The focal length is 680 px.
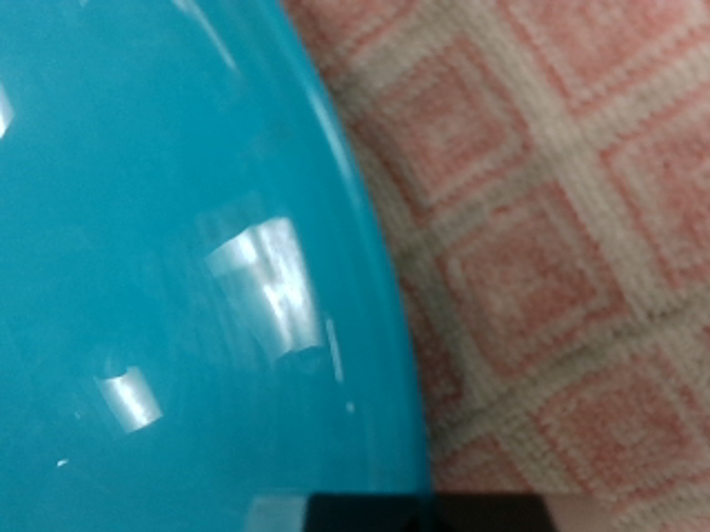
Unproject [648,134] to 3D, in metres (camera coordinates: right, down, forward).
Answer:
(0.030, -0.014, 0.073)

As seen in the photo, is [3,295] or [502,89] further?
[3,295]

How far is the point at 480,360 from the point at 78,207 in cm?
5.7

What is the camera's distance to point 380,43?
8.0 centimetres

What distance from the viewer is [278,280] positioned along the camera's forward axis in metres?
0.087

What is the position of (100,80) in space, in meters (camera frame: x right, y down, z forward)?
(-0.034, -0.024, 0.088)

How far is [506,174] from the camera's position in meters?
0.079

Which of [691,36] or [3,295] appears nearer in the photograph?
[691,36]

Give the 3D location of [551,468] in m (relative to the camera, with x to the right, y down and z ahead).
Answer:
(0.023, 0.025, 0.084)

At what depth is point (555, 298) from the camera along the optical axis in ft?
0.259

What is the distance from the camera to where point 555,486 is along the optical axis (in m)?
0.085

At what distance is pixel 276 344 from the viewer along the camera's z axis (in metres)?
0.088

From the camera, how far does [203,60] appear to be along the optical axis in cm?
8.5

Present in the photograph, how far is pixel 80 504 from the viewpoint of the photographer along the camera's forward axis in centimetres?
10.2

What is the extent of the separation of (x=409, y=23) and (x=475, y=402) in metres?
0.046

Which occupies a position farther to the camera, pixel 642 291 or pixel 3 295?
pixel 3 295

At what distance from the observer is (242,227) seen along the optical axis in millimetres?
88

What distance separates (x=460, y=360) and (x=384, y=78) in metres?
0.036

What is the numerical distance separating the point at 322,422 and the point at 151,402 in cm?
2.5
